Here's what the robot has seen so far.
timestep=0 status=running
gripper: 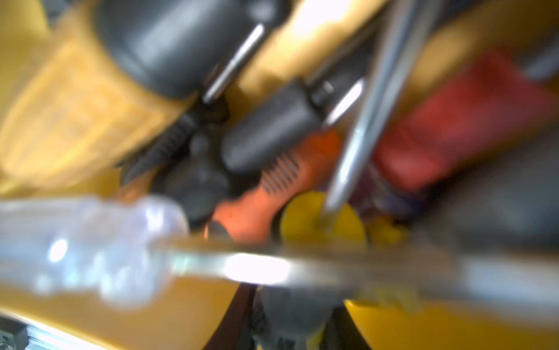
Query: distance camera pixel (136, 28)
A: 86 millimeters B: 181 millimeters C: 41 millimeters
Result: C
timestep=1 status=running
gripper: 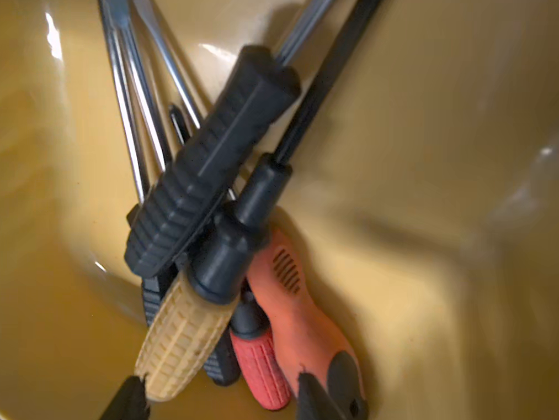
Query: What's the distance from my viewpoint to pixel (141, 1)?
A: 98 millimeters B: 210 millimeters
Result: A
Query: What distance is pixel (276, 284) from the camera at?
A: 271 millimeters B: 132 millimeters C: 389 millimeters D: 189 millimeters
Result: B
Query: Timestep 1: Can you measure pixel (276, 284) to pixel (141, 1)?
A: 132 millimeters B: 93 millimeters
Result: B
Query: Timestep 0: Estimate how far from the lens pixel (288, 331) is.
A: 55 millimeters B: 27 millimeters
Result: A
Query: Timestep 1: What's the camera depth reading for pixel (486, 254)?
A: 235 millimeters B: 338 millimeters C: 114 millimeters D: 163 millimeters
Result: C
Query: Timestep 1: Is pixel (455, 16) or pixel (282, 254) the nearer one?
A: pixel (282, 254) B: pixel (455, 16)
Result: B
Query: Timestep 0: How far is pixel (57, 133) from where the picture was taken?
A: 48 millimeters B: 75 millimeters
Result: A
